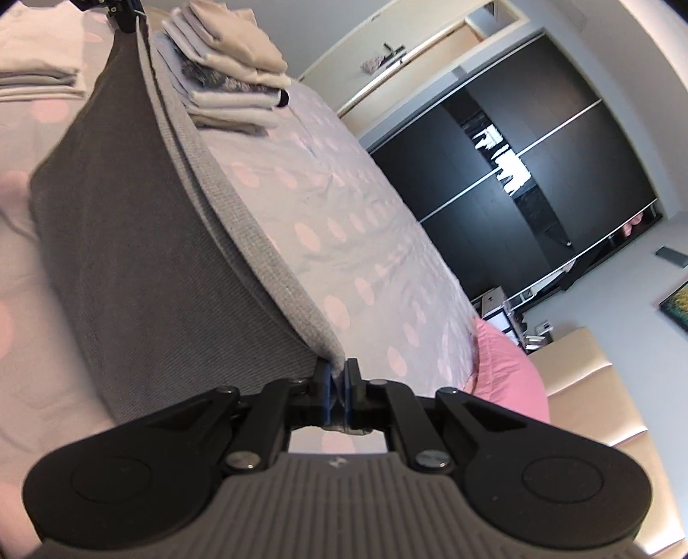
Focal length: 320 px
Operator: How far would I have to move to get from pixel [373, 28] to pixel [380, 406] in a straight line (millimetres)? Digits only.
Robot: 2804
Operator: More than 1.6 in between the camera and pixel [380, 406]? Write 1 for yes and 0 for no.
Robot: 1
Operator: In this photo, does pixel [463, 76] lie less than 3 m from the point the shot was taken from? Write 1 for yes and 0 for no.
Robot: 1
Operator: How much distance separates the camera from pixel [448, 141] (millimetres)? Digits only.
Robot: 2236
